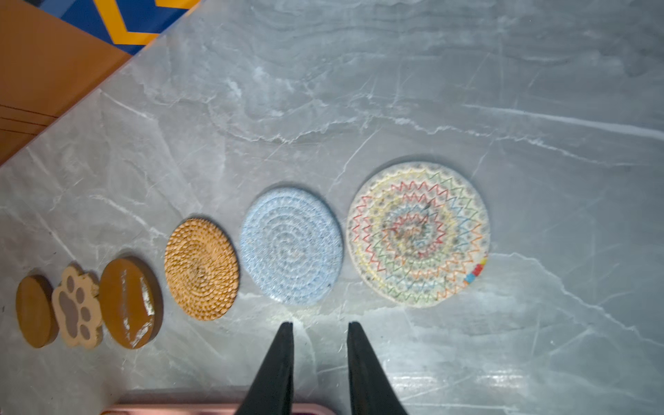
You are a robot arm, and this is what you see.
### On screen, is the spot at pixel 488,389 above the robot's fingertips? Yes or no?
no

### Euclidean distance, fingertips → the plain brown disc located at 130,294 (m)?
0.319 meters

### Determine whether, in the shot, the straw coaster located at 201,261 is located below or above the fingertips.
above

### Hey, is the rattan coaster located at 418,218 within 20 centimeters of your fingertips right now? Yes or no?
yes

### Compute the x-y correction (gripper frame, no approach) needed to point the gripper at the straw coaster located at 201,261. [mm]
left by 134 millimeters / down by 86 millimeters

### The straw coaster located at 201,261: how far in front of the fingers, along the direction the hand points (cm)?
14.3 centimeters

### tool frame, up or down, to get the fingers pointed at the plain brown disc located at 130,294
down

